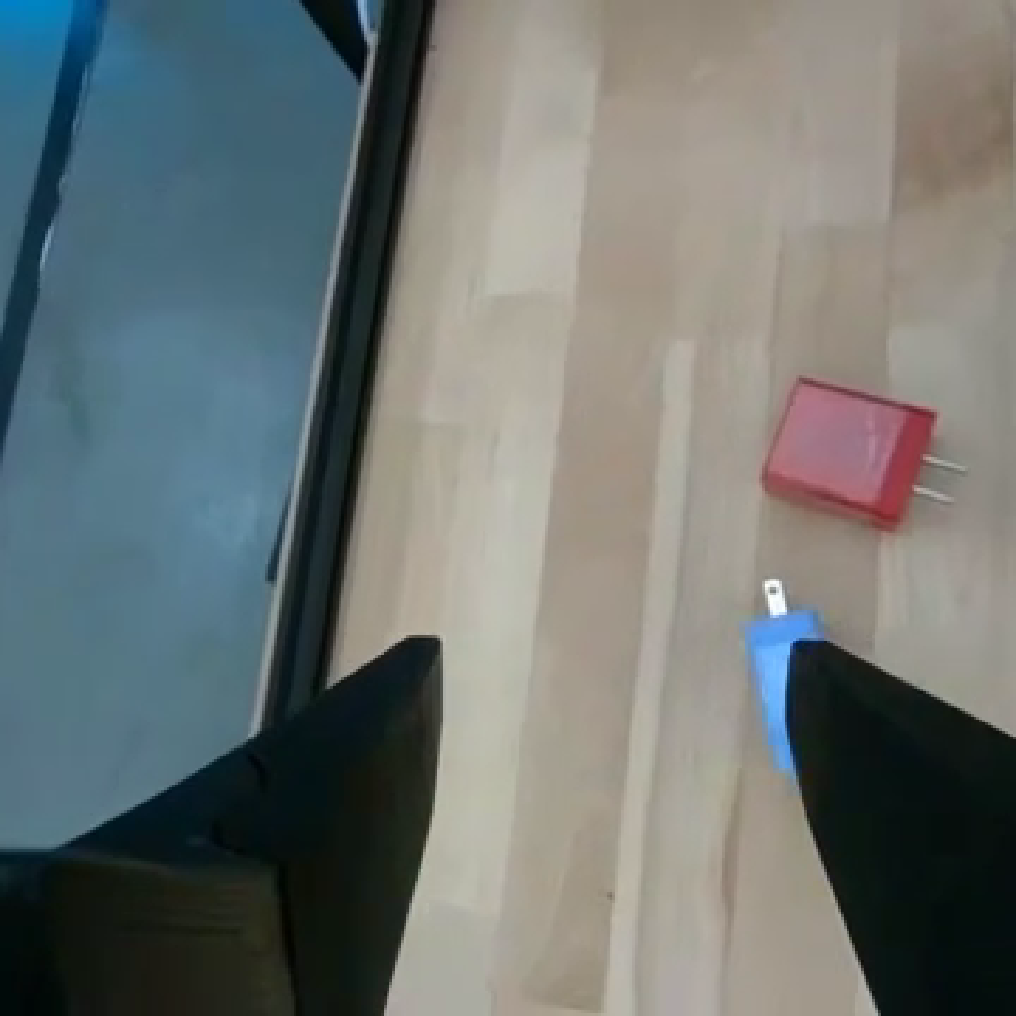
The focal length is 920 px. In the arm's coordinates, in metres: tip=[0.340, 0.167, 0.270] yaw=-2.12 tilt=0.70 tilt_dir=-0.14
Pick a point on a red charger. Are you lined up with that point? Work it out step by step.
Red charger: at (853, 450)
Spot straight below the gripper: (778, 749)
Offset right in the picture ~ 0.039 m
Offset up in the picture ~ 0.112 m
Picture right, in the arm's axes = (cos(yaw), sin(yaw)) = (cos(-2.12), sin(-2.12)) = (-0.522, -0.853)
Picture up, in the arm's axes = (-sin(yaw), cos(yaw)) = (0.853, -0.522)
Move = offset right * picture right + offset up * picture up = 0.039 * (-0.522, -0.853) + 0.112 * (0.853, -0.522) = (0.075, -0.092) m
New position = tip + move = (0.340, 0.167) + (0.075, -0.092) = (0.415, 0.075) m
Distance to move = sqrt(0.075**2 + (-0.092)**2) = 0.119 m
Lined up (within 0.02 m)? 0.119 >= 0.02, so no
